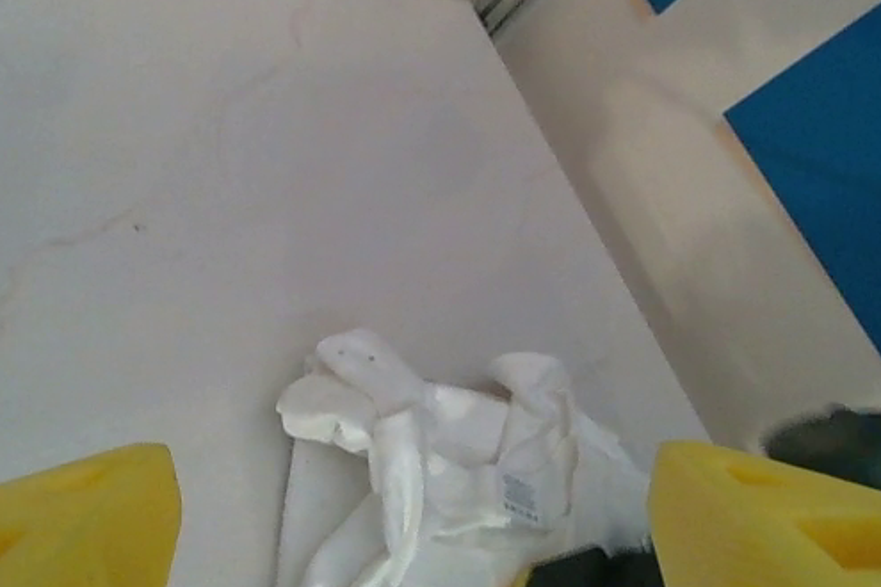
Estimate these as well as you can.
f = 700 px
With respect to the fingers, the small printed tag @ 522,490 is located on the right.
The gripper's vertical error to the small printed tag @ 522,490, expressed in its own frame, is 8.5 inches down.
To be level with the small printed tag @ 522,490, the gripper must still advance 7.9 inches.
